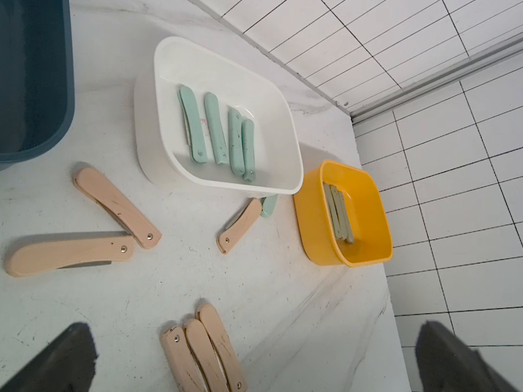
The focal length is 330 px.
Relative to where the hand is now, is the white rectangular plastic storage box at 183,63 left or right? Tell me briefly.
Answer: Left for the white rectangular plastic storage box at 183,63.
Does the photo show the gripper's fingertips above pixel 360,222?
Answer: No.
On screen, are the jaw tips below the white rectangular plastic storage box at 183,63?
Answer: Yes.
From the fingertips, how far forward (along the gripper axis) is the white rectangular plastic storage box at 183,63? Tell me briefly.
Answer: 34.8 centimeters forward.
